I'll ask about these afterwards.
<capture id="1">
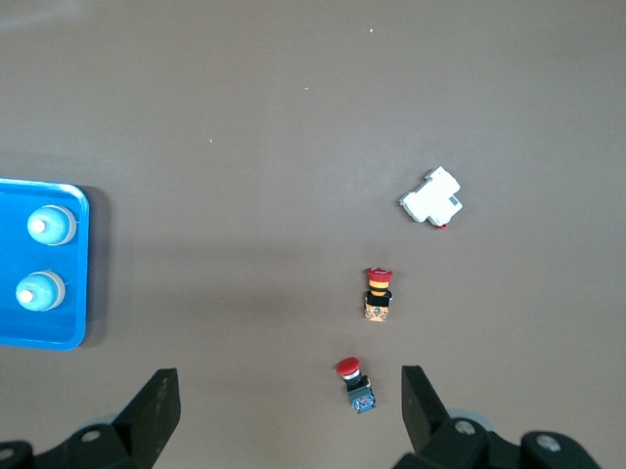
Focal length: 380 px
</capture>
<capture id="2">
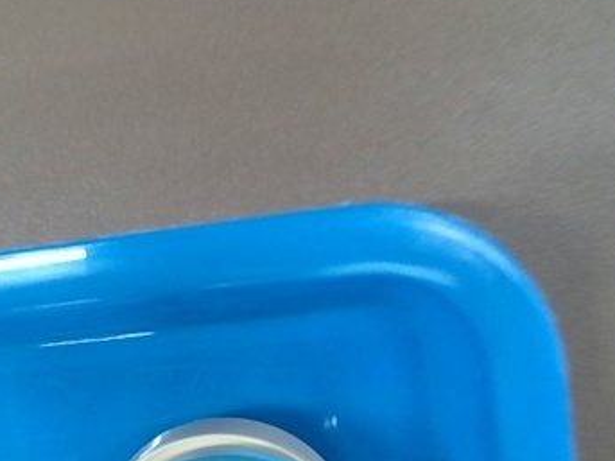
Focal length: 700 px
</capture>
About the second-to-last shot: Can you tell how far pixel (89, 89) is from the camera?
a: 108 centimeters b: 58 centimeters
b
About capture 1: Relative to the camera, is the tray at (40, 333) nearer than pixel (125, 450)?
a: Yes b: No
b
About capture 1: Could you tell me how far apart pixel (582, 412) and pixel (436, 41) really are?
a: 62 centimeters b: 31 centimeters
a
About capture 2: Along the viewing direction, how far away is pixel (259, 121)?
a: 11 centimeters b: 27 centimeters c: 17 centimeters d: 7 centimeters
c
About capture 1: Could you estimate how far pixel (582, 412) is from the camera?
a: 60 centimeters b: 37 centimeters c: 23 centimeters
a
